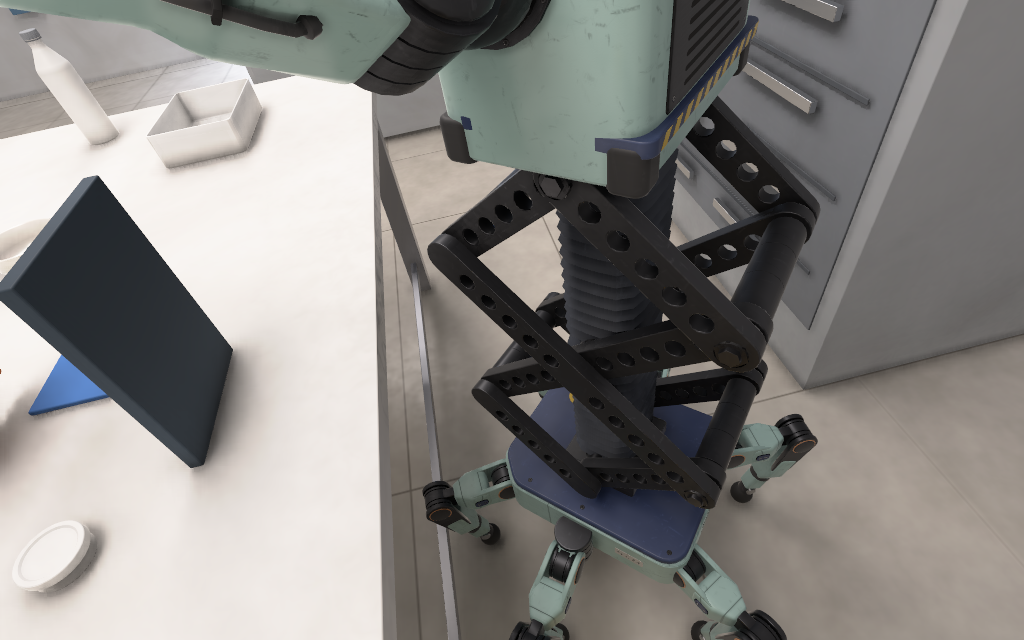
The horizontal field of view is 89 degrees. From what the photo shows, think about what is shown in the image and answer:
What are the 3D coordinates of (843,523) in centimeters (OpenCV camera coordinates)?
(71.6, 43.9, 112.8)

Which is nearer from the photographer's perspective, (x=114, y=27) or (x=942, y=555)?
(x=942, y=555)

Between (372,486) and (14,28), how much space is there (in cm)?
560.3

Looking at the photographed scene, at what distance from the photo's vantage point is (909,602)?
39.81 inches

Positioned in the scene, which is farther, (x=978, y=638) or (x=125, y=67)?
(x=125, y=67)

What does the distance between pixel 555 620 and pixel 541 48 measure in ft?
2.751

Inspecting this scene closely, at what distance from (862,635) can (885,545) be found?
7.85 inches

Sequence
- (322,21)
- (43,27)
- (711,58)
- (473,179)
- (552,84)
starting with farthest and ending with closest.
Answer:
(43,27), (473,179), (711,58), (552,84), (322,21)

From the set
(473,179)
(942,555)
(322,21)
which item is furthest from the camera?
(473,179)

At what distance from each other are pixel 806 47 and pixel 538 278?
39.65 inches

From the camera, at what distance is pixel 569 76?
1.261 feet

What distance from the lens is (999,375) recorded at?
1325 millimetres

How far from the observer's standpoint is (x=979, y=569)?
1034 mm

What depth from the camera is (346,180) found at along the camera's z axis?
0.944m

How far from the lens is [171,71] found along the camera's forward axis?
4.243 metres

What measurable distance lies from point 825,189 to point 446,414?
42.07 inches

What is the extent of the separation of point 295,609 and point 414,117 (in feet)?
8.705

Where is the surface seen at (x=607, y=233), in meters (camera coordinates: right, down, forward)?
(0.088, -0.080, 0.484)

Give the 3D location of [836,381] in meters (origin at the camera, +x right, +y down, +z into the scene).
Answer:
(0.855, 0.162, 1.377)

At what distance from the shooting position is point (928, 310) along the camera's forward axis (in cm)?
123.7

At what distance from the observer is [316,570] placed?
45.2cm

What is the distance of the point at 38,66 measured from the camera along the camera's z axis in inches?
43.77

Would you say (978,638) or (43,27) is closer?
(978,638)
